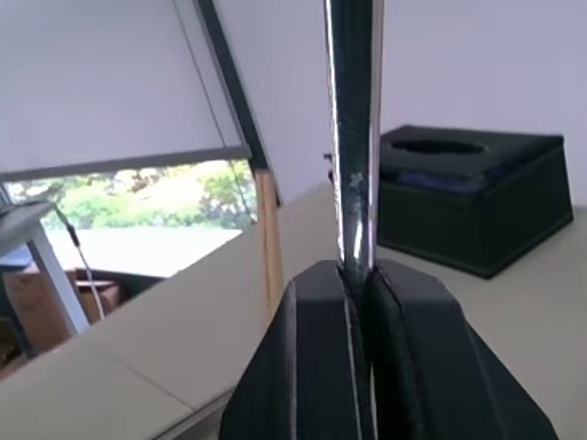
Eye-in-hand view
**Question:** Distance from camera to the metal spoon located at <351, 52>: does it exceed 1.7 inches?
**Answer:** Yes

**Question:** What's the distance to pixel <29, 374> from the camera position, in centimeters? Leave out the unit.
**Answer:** 62

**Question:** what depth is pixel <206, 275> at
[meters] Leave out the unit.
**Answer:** 0.71

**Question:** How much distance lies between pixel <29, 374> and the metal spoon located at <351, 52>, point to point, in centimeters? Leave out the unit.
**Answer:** 62

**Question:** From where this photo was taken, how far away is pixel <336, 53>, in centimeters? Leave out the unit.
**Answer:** 9

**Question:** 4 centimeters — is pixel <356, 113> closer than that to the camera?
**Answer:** No

